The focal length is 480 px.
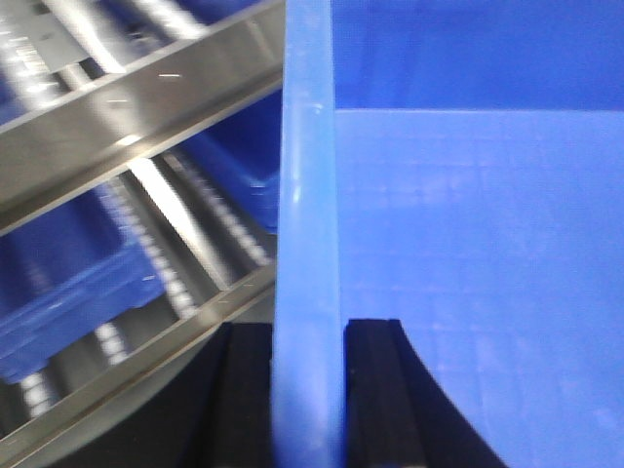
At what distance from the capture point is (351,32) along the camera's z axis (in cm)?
31.2

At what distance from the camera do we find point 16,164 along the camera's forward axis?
391 millimetres

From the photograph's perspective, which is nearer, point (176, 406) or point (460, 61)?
point (176, 406)

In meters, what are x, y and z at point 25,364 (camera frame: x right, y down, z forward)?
(-0.449, 0.250, 0.794)

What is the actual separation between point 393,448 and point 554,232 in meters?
0.27

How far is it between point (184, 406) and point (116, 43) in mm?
462

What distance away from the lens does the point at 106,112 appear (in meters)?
0.42

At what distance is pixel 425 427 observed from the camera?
77 millimetres

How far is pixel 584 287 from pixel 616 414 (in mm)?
70

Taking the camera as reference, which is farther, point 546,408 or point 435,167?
point 435,167

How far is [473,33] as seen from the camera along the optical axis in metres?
0.31

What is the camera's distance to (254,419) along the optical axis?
3.28 inches

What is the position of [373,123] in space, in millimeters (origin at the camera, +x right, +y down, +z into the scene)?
(50, -61, 331)

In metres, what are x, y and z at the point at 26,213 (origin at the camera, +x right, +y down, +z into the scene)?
(-0.244, 0.001, 0.434)

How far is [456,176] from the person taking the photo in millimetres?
306

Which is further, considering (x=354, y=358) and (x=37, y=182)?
(x=37, y=182)

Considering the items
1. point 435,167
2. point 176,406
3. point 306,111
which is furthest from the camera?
point 435,167

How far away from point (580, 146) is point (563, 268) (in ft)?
0.30

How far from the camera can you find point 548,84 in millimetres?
315

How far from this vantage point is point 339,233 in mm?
306

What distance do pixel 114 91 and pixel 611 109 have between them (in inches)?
14.99

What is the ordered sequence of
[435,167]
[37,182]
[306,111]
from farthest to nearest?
[37,182] > [435,167] > [306,111]

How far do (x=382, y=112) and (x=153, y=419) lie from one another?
0.939ft
